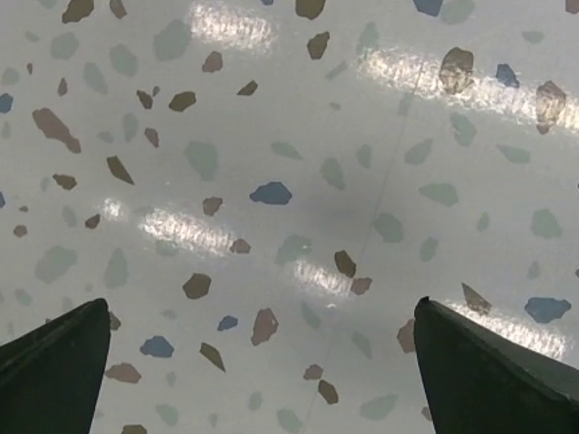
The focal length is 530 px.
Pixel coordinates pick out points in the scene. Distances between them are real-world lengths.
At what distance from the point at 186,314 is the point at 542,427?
8.21 inches

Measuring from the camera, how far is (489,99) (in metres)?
0.231

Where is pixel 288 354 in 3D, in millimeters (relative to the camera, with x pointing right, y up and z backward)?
(0, -69, -262)

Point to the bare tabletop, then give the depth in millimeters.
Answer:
(262, 310), 261 millimeters

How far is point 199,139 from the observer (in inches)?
9.96

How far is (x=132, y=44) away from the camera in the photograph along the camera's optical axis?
0.252 m

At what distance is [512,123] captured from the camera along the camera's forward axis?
231 mm

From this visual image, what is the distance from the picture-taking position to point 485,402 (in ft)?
0.332

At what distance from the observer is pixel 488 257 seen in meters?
0.240

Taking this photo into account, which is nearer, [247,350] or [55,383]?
[55,383]

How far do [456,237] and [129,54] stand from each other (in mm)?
175

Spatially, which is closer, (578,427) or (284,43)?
(578,427)

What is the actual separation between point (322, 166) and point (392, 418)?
129mm

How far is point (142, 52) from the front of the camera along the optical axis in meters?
0.251

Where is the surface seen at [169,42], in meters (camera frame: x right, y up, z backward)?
(-0.056, 0.081, -0.249)

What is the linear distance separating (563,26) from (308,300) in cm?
15.9

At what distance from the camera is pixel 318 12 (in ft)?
0.776
